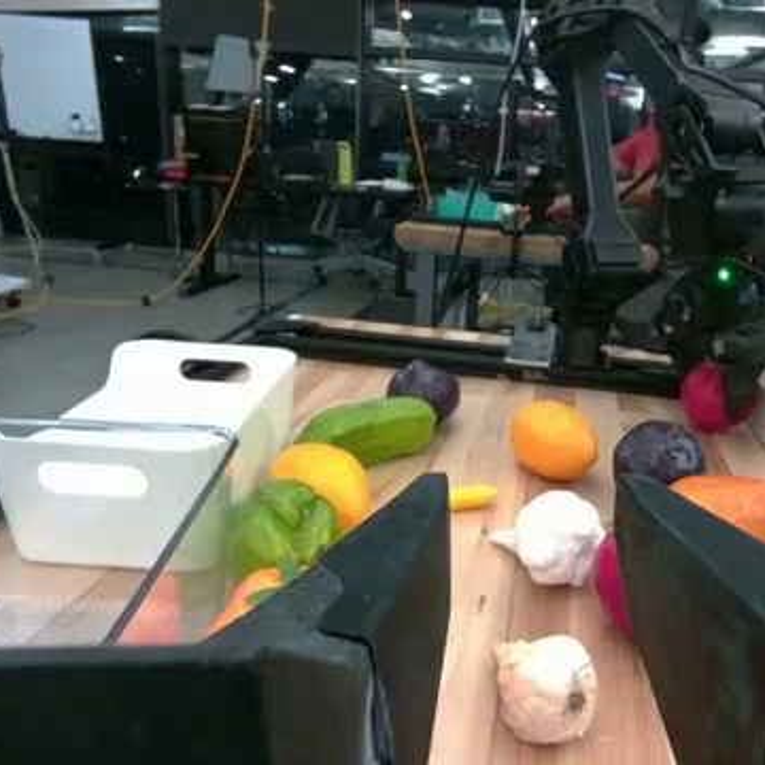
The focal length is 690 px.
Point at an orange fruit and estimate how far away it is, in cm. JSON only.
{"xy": [740, 498], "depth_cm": 41.7}
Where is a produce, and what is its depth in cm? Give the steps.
Position in the image: (545, 670)
Edges: (499, 697), (596, 684)
Span in pixels = √((596 - 499)² + (697 - 684)²) = 98 px
Real span ≈ 4.3 cm
Distance from the camera = focal length · real span / span in pixels = 690 · 4.3 / 98 = 30.3 cm
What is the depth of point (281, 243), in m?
4.285
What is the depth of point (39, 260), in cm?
451.9
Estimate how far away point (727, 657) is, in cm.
6.9
